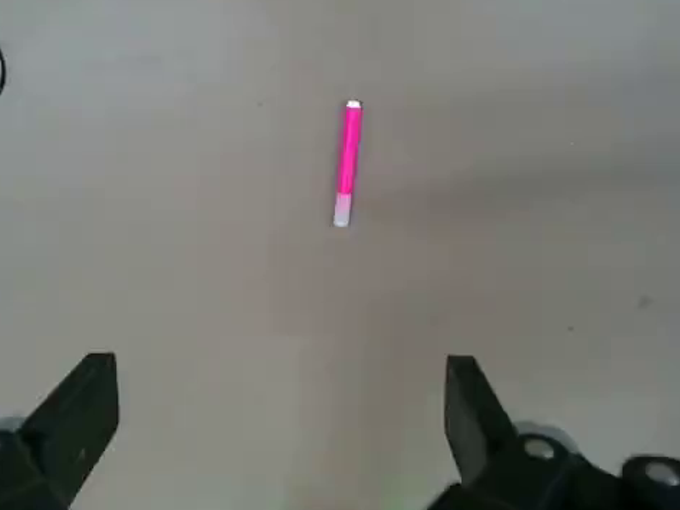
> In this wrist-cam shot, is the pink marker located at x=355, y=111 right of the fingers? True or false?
True.
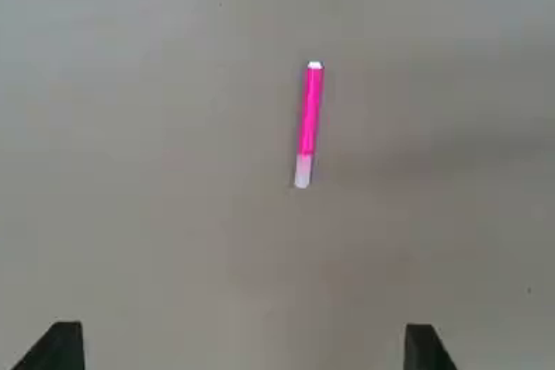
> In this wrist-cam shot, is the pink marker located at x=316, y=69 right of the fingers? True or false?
True.
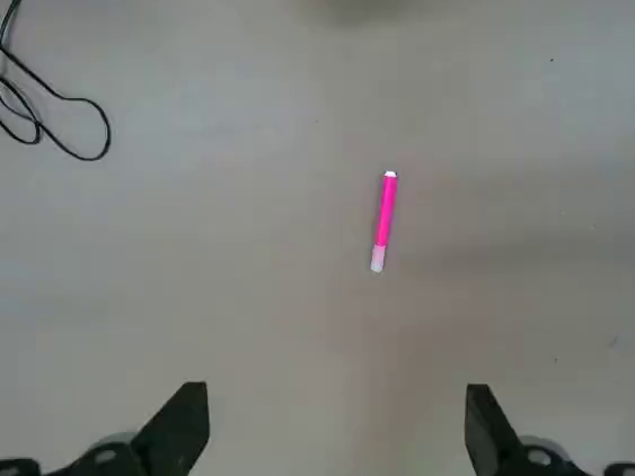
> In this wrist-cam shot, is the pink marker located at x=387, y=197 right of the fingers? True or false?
True.
